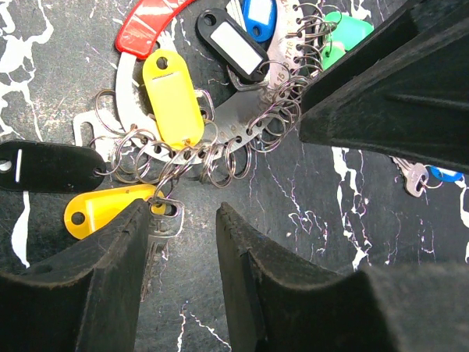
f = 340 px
Looking across the image horizontally, which side of the blue tag at <259, 8> are the gripper fingers on? Answer in JSON. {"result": "left"}
one word, left or right: which side of the blue tag at <259, 8> is the yellow tag at <168, 80> on in the picture? Answer in JSON. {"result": "left"}
The blue tag at <259, 8> stays where it is. Does the yellow tag at <168, 80> need to move up or down in the image to get there? Answer in JSON. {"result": "up"}
